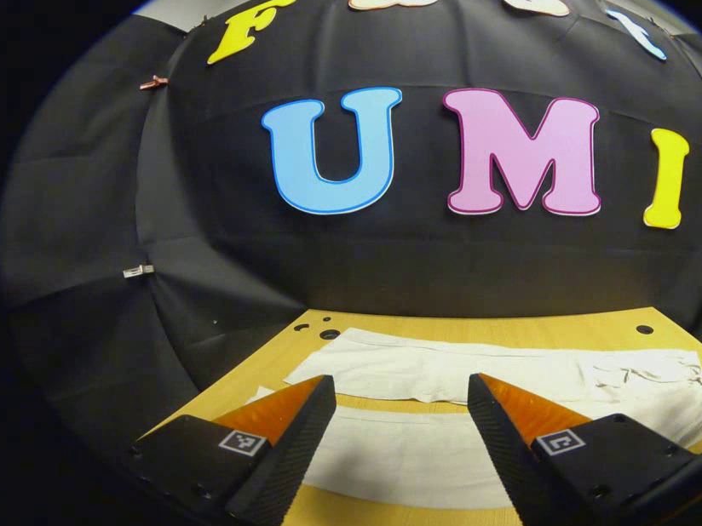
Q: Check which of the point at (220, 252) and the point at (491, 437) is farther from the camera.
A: That would be the point at (220, 252).
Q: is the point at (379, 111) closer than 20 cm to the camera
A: no
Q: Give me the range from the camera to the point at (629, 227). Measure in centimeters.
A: Looks like 37.8 cm.
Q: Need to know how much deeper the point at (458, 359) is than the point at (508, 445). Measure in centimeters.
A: Roughly 43.5 cm farther from the camera.
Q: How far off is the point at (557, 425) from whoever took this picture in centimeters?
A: The depth is 6.8 cm.
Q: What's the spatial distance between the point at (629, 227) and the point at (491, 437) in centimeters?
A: About 66.8 cm, straight-line.
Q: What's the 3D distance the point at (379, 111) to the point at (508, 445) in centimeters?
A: The distance is about 61.2 cm.
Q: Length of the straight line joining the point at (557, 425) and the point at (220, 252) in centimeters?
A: My estimate is 88.2 cm.
